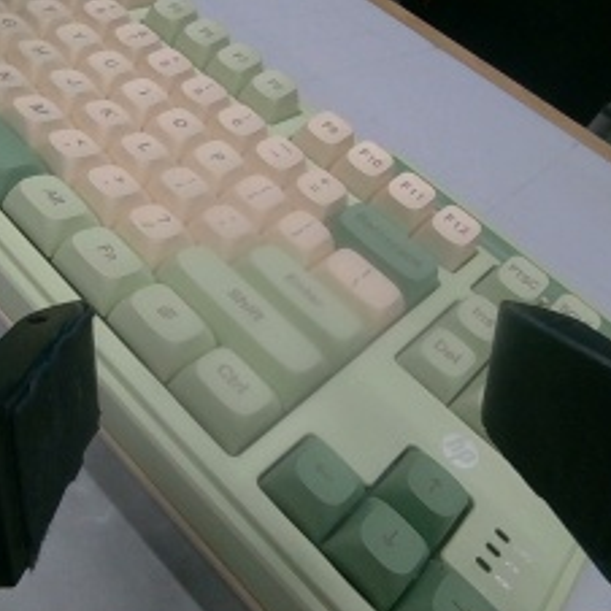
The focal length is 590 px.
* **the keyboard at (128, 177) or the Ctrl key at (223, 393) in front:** Ctrl key
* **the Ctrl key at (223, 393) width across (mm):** 22
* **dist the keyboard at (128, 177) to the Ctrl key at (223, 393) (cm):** 7.5
